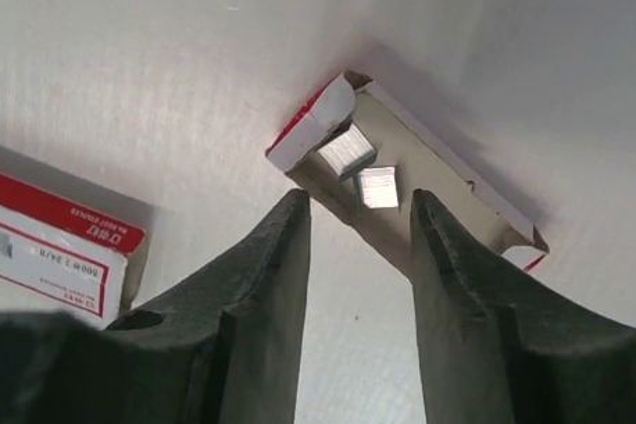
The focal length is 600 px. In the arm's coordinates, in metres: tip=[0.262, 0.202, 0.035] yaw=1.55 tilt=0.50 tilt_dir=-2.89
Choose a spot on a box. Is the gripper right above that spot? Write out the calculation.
Box: pixel (350, 103)
Going straight down, the gripper lands at: (372, 154)
Offset right in the picture ≈ -0.005 m
Offset up in the picture ≈ 0.017 m
Picture right, in the arm's axes = (cos(yaw), sin(yaw)) = (cos(1.55), sin(1.55)) = (0.021, 1.000)
Picture up, in the arm's axes = (-sin(yaw), cos(yaw)) = (-1.000, 0.021)
Move = offset right × picture right + offset up × picture up = -0.005 × (0.021, 1.000) + 0.017 × (-1.000, 0.021) = (-0.017, -0.005) m
New position = tip + move = (0.262, 0.202) + (-0.017, -0.005) = (0.245, 0.197) m
Distance to move = √((-0.017)² + (-0.005)²) = 0.018 m
Lined up (within 0.02 m)? 0.018 < 0.02, so yes
